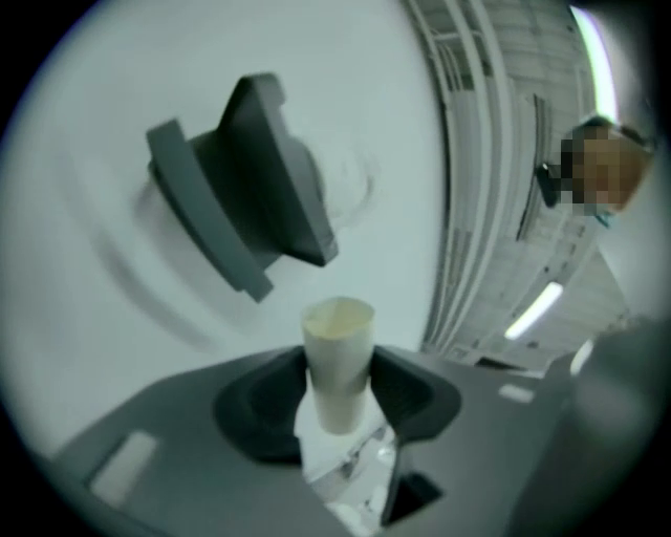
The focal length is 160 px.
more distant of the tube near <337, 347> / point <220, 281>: point <220, 281>
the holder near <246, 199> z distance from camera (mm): 157
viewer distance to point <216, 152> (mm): 117
